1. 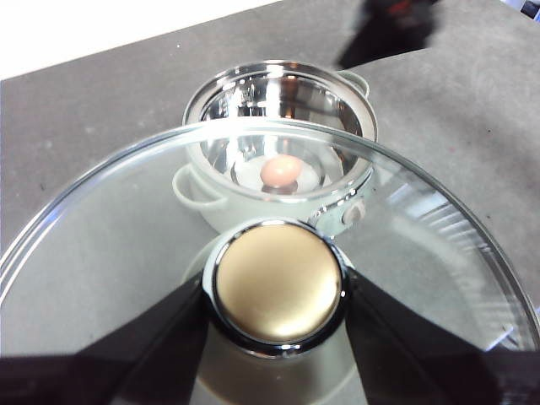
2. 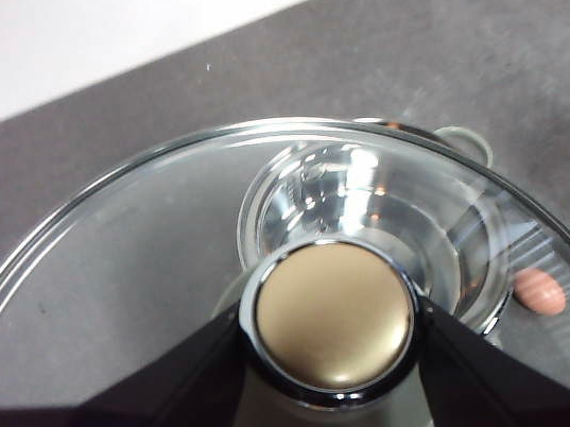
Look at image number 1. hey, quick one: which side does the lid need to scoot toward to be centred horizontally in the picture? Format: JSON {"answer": "right"}
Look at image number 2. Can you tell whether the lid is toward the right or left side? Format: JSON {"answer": "left"}
